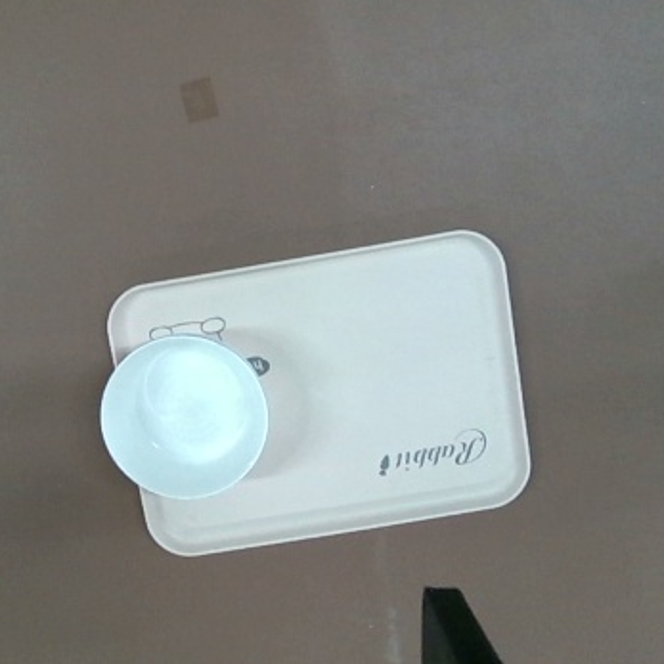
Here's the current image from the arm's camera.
the white bowl at pixel (x=184, y=410) depth along approach from fingertips (cm): 40.2
the white bowl at pixel (x=184, y=410) L-R distance from jaws (cm): 4.2 left
